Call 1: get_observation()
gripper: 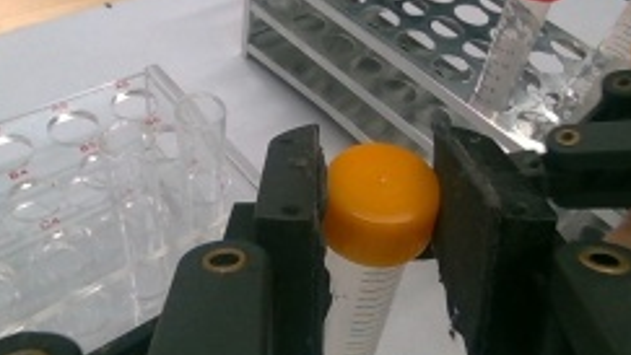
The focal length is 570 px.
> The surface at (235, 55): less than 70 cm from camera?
yes
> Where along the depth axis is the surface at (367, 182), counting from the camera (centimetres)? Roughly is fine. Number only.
9
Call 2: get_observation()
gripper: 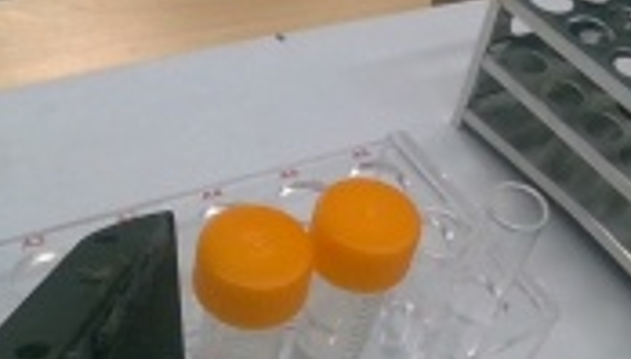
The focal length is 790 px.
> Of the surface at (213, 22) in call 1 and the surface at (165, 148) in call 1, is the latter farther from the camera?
no
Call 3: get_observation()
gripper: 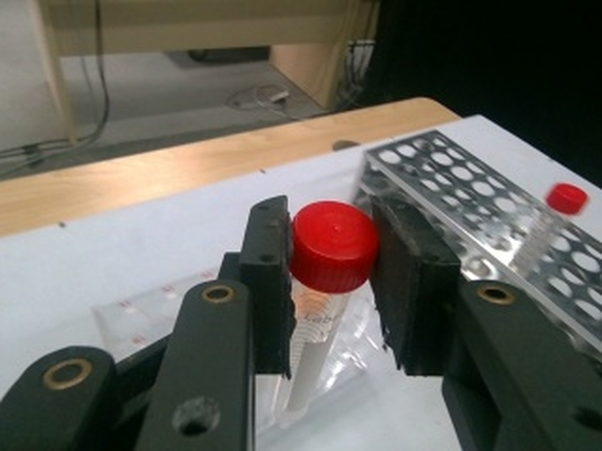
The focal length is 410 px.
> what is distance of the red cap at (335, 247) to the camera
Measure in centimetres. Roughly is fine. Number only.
10
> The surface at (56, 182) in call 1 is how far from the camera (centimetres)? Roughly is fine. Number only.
19
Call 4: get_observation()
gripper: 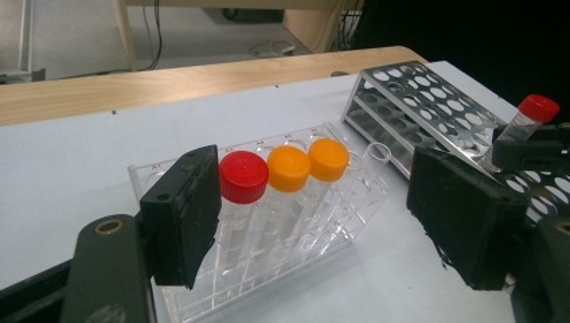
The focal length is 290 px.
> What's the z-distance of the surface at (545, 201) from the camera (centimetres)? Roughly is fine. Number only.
23
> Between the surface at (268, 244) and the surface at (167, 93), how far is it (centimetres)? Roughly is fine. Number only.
29
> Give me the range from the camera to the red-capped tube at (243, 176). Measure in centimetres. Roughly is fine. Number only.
12
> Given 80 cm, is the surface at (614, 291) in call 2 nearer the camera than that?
yes
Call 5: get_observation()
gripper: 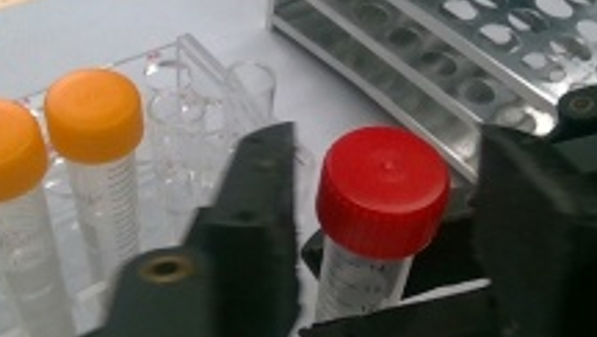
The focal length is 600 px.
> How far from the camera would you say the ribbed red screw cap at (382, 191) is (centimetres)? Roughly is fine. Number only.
10
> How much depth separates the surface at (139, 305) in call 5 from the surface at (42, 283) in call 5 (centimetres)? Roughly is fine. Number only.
9
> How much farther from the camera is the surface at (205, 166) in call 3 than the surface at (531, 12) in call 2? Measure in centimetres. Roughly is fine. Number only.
14
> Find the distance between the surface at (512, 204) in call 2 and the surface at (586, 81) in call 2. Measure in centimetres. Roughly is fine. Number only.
6
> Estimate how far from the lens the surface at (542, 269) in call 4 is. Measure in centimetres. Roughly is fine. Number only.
6
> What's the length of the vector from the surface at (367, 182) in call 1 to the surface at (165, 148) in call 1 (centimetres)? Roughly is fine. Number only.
13
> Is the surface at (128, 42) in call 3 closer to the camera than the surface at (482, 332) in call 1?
no
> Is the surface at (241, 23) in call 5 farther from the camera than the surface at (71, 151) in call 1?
yes
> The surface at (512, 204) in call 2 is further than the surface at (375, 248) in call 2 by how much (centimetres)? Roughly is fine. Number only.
20
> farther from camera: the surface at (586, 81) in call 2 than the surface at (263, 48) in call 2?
no
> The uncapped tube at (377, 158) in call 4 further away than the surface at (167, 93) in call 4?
no
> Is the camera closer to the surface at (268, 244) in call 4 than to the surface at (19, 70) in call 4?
yes
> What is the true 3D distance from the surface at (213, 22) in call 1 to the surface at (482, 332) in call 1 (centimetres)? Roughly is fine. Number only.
34
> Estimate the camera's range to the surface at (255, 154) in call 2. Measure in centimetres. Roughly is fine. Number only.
34
